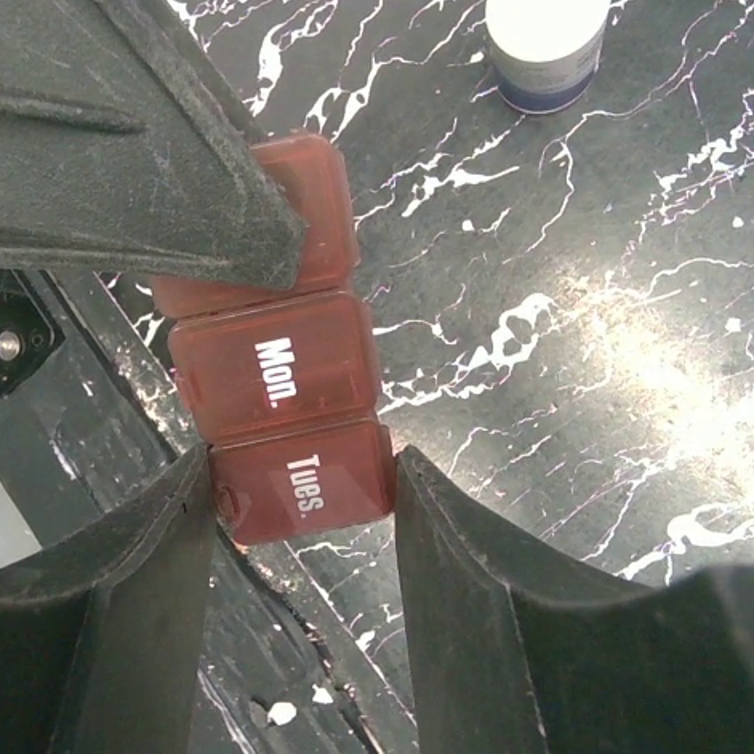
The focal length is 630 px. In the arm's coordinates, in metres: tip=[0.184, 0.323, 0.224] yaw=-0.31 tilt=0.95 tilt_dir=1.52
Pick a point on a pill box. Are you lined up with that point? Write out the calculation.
Pill box: pixel (276, 378)
Where the gripper would land if lowered straight down: (306, 459)
Offset right in the image ≈ 0.002 m
Offset up in the image ≈ 0.019 m
Image right, in the arm's axes = (cos(yaw), sin(yaw)) = (cos(-0.31), sin(-0.31)) = (0.952, -0.305)
Image up, in the arm's axes = (-sin(yaw), cos(yaw)) = (0.305, 0.952)
Move = offset right * image right + offset up * image up = 0.002 * (0.952, -0.305) + 0.019 * (0.305, 0.952) = (0.008, 0.017) m
Goal = tip + move = (0.184, 0.323) + (0.008, 0.017) = (0.192, 0.340) m
Length of the move = sqrt(0.008^2 + 0.017^2) = 0.019 m
Lined up (within 0.02 m)? 0.019 < 0.02, so yes
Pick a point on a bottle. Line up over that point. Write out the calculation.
Bottle: pixel (548, 42)
Where the gripper would land if lowered straight down: (306, 459)
Offset right in the image ≈ 0.058 m
Offset up in the image ≈ 0.166 m
Image right, in the arm's axes = (cos(yaw), sin(yaw)) = (cos(-0.31), sin(-0.31)) = (0.952, -0.305)
Image up, in the arm's axes = (-sin(yaw), cos(yaw)) = (0.305, 0.952)
Move = offset right * image right + offset up * image up = 0.058 * (0.952, -0.305) + 0.166 * (0.305, 0.952) = (0.106, 0.140) m
Goal = tip + move = (0.184, 0.323) + (0.106, 0.140) = (0.290, 0.463) m
Length of the move = sqrt(0.106^2 + 0.140^2) = 0.176 m
Lined up already (within 0.02 m)? 0.176 >= 0.02, so no
